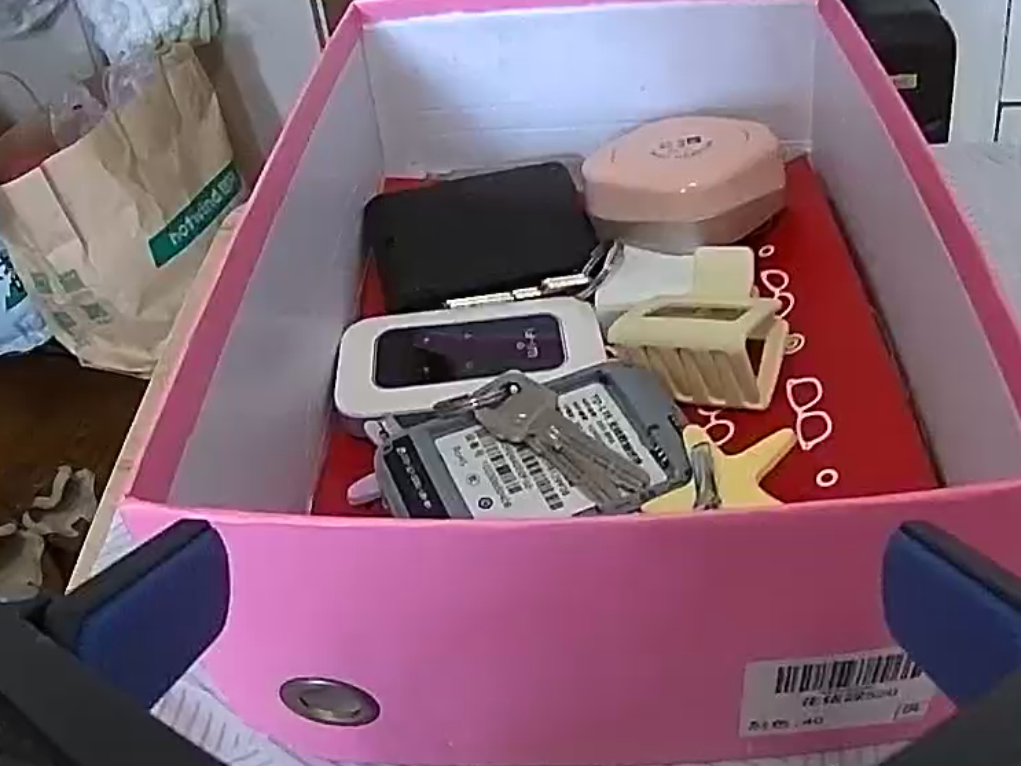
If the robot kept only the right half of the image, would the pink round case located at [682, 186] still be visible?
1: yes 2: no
1: yes
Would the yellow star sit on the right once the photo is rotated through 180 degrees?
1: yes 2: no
2: no
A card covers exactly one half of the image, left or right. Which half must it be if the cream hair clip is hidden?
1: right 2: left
1: right
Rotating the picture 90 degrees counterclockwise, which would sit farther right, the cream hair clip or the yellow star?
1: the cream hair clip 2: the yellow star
2: the yellow star
